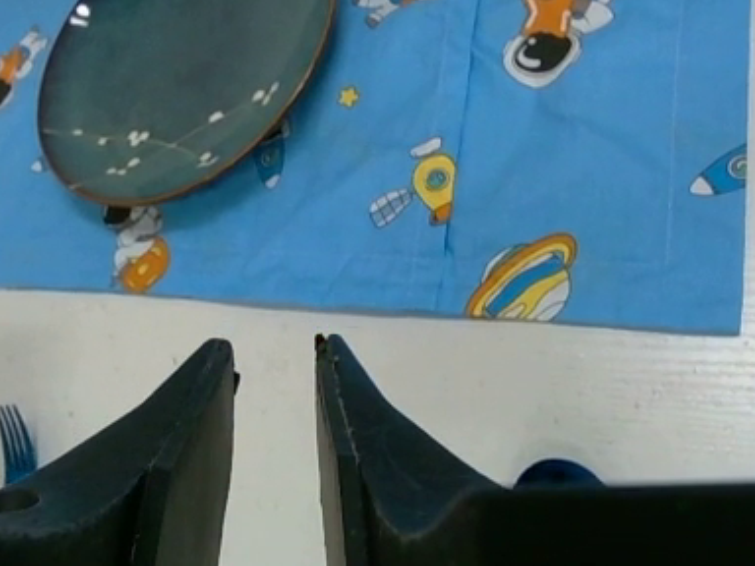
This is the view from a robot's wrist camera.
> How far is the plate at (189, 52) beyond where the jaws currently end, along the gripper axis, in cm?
Looks like 32.5 cm.
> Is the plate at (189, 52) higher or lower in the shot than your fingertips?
The plate at (189, 52) is higher in the shot.
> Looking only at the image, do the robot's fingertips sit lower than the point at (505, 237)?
Yes.
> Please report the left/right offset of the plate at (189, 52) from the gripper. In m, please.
Roughly 0.062 m left.
